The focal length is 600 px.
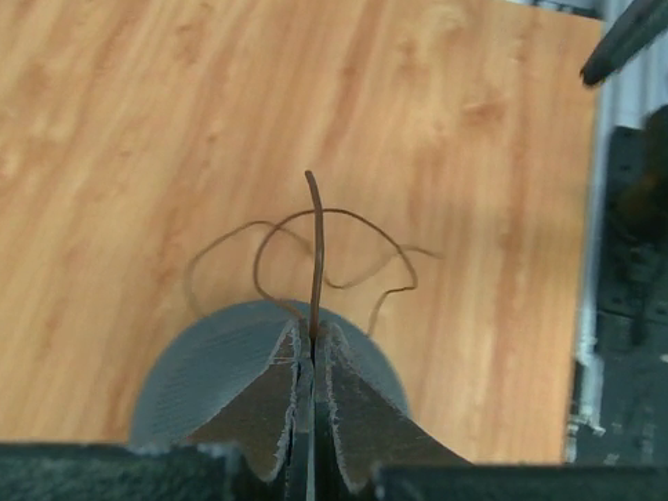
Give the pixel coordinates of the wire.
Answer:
[319,246]

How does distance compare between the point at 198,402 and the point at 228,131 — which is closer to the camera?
the point at 198,402

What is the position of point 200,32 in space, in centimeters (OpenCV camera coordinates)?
(-14.2, -23.1, 63.3)

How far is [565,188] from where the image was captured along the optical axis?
23.06 inches

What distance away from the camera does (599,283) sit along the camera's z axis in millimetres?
545

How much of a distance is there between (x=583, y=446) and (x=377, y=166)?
30.6 centimetres

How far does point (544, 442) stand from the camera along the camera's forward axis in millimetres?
490

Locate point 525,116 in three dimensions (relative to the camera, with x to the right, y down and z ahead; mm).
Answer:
(194, -136, 616)

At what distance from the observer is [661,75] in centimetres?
64.5

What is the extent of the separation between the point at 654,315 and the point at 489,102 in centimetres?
25.9

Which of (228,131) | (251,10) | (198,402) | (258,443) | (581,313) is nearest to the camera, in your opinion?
(258,443)

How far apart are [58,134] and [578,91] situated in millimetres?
530

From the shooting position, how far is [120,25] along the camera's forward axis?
0.63m

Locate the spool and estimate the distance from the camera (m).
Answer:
(207, 369), 0.430 m

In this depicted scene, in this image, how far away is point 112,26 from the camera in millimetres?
629

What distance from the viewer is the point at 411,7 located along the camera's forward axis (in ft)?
2.18

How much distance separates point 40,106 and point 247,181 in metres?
0.22

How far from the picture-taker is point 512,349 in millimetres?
519

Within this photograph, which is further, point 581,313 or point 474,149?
point 474,149
